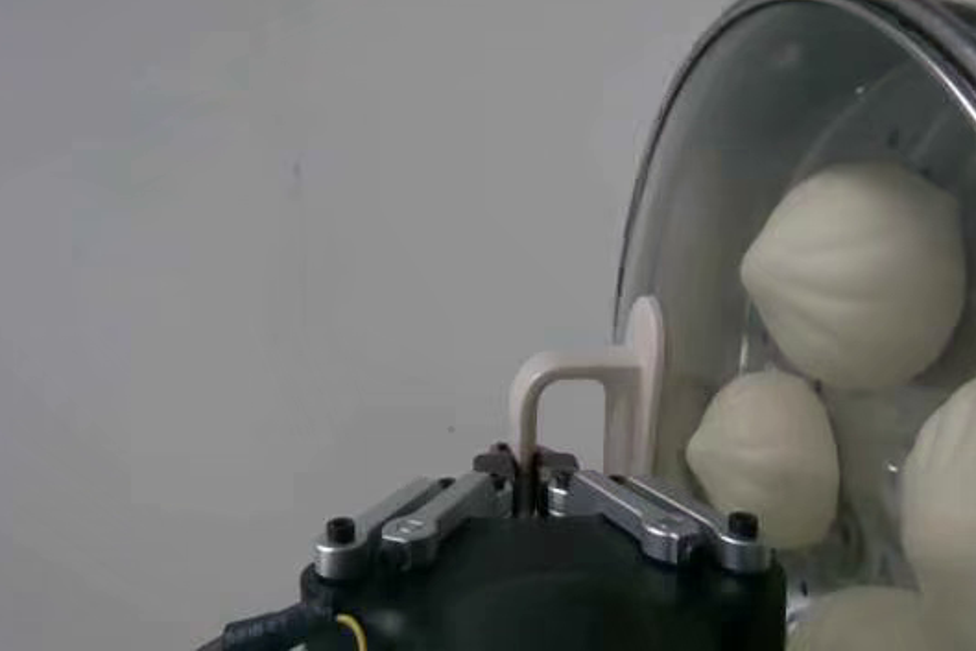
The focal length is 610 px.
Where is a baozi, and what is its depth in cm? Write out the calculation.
Pixel: (851, 268)
Edge pixels: (799, 368), (924, 180)
Span in pixels = √((924 - 799)² + (368 - 180)²) = 226 px
Actual span ≈ 7.3 cm
Distance from the camera = focal length · actual span / span in pixels = 610 · 7.3 / 226 = 19.7 cm
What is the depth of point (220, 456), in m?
0.543
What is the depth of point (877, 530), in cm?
22.7
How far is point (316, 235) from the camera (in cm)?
52.5
